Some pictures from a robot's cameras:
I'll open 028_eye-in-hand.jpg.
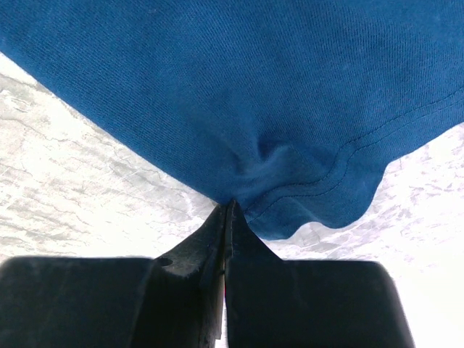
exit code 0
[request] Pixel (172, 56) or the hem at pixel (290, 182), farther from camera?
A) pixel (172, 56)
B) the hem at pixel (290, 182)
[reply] B
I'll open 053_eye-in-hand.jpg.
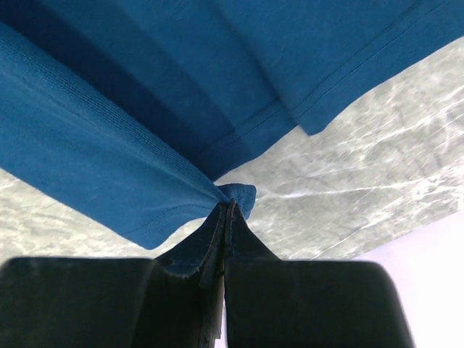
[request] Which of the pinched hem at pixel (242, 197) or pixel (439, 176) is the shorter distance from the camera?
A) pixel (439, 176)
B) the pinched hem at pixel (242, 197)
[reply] B
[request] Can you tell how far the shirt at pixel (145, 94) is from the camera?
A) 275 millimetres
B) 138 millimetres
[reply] B
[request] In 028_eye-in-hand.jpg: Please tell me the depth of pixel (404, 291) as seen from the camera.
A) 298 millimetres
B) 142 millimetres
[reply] A
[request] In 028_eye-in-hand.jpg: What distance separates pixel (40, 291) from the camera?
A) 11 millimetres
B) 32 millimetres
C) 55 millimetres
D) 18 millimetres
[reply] B
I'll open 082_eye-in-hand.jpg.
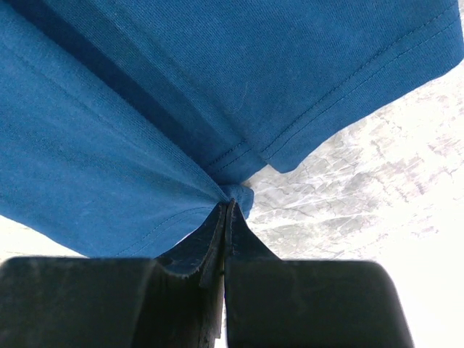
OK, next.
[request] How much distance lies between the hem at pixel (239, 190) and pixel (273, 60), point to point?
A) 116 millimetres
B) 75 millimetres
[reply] B
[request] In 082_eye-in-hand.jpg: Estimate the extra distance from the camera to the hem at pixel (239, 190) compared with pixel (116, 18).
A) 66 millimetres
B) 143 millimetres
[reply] A
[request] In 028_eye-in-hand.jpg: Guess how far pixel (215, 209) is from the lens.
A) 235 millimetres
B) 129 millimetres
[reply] B
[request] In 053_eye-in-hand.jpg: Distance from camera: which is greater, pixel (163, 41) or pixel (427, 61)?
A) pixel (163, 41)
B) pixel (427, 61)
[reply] B
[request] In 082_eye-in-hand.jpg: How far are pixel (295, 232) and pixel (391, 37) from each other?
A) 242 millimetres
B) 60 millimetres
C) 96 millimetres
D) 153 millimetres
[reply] D
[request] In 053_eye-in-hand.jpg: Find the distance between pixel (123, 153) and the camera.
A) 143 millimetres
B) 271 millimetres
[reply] A
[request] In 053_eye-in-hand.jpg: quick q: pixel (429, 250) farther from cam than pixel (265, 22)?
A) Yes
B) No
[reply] A
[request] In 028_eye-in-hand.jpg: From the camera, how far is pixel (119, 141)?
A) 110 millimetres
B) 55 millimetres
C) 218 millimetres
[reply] A
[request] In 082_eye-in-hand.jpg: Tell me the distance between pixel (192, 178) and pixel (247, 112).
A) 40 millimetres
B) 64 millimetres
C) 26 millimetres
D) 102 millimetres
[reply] A
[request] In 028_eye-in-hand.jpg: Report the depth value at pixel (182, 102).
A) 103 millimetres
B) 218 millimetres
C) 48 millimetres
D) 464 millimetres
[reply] A
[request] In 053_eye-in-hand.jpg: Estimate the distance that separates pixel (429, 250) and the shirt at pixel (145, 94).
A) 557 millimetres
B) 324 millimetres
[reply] B
